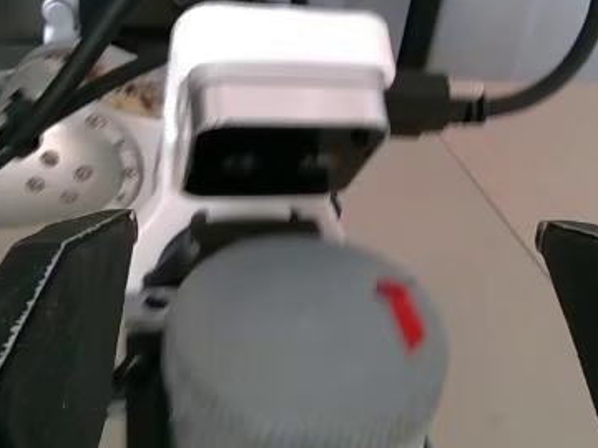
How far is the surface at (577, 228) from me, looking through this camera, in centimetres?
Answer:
9.6 cm.
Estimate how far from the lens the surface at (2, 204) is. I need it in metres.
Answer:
0.243 m.
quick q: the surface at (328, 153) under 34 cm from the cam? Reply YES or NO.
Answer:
YES.
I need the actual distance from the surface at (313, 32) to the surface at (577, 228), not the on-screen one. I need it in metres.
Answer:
0.068 m.
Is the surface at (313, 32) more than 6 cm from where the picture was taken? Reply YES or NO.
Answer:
YES.
